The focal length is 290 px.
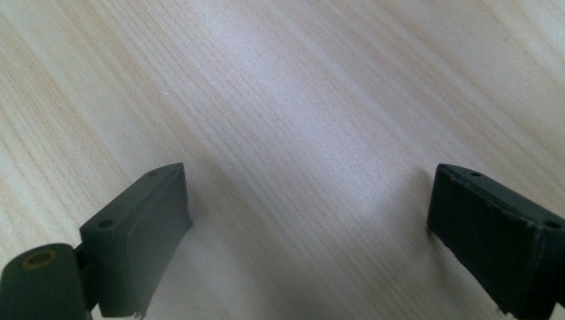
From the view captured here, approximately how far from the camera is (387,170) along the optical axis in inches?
4.16

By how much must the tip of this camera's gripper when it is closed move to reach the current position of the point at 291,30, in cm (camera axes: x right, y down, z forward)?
(-0.5, -5.7, 0.0)

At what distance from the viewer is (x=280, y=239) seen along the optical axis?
0.340ft

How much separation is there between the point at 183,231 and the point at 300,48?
78mm

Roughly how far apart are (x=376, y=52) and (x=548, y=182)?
0.078 metres

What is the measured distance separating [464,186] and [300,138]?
0.054m

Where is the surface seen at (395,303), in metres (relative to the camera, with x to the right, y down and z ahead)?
(0.039, 0.050, 0.100)

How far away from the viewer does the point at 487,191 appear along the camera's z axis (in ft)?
0.227

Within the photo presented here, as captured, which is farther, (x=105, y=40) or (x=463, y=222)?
(x=105, y=40)

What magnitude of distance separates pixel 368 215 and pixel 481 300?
0.159ft

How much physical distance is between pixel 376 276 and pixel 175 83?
0.103 meters

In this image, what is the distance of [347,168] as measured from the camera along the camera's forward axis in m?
0.106

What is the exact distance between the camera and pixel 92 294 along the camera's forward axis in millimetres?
59

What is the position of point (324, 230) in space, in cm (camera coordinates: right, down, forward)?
(1.5, 2.5, 10.4)

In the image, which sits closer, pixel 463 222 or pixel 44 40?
pixel 463 222

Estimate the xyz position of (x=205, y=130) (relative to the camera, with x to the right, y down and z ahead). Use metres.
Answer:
(-0.029, -0.011, 0.109)

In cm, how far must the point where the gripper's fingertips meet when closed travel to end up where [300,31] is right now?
5.7

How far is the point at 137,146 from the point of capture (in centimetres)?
10.9

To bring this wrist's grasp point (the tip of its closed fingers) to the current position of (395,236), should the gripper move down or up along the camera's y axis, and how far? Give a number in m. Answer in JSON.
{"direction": "down", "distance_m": 0.021}

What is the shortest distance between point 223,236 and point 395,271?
6.2 cm

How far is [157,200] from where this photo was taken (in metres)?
0.071

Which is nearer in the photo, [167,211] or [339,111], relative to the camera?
[167,211]

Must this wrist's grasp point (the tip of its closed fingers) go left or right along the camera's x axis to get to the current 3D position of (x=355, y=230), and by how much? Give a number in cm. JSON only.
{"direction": "right", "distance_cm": 1.7}

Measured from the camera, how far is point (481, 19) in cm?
11.2

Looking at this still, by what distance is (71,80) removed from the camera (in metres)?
0.113
